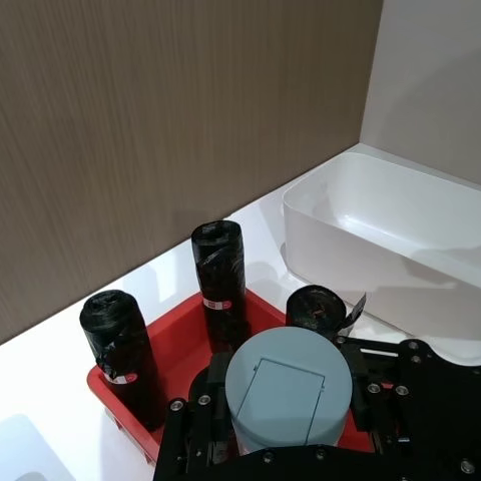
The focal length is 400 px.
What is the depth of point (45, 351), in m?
0.45
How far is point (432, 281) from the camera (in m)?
0.40
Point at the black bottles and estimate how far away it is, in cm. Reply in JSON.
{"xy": [220, 282], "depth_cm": 36.4}
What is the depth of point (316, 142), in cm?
78.6
